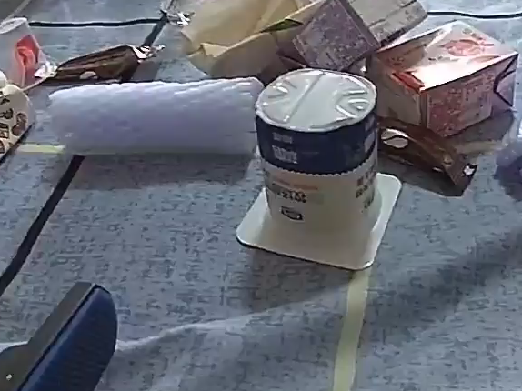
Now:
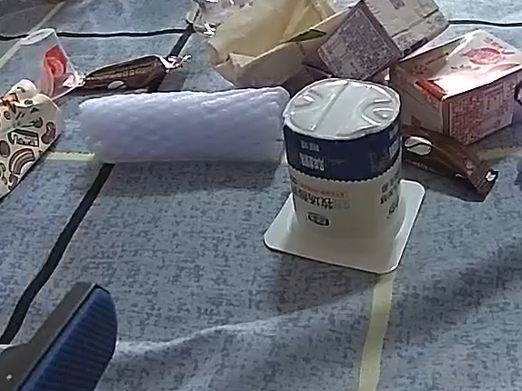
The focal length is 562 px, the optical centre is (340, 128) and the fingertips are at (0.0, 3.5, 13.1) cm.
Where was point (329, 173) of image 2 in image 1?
[302, 165]
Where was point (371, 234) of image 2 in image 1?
[346, 228]
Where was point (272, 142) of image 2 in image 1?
[244, 134]
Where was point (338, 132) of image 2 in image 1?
[312, 124]
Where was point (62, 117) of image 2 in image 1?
[32, 108]
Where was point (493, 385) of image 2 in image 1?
[472, 386]
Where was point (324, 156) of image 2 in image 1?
[297, 149]
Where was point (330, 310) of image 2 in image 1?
[303, 307]
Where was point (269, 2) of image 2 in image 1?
out of view
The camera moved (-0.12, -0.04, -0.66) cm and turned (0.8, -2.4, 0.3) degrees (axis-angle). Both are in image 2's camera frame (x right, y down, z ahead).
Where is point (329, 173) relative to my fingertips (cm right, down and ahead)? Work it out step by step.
Same point in image 1: (302, 165)
Lens distortion: small
Without the rotation = (302, 165) rotated by (-0.8, 2.4, -0.3) degrees = (326, 173)
Parallax in x = 326 - 329 = -3 px, too small to triangulate
Depth ≈ 21.6 cm
Right of the camera = (x - centre x) × depth / focal length = (329 - 340) × 21.6 / 562 = -0.4 cm
Down from the camera = (y - centre y) × depth / focal length = (173 - 128) × 21.6 / 562 = 1.7 cm
From the fingertips = (right, down, depth) - fingertips = (-0.4, 1.7, 21.6) - (0.0, 3.5, 13.1) = (-0.4, -1.8, 8.5) cm
Is that point where the fingertips would close? no
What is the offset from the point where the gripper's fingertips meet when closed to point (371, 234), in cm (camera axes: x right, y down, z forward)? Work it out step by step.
Same point in image 1: (346, 228)
Lens distortion: small
Without the rotation = (346, 228) rotated by (-0.8, 2.4, -0.3) degrees = (370, 236)
Parallax in y = 236 - 234 = 2 px, too small to triangulate
Depth ≈ 23.1 cm
Right of the camera = (x - centre x) × depth / focal length = (371 - 340) × 23.1 / 562 = 1.3 cm
Down from the camera = (y - centre y) × depth / focal length = (234 - 128) × 23.1 / 562 = 4.4 cm
From the fingertips = (right, down, depth) - fingertips = (1.3, 4.4, 23.1) - (0.0, 3.5, 13.1) = (1.3, 0.9, 10.0) cm
Is that point where the fingertips would close? no
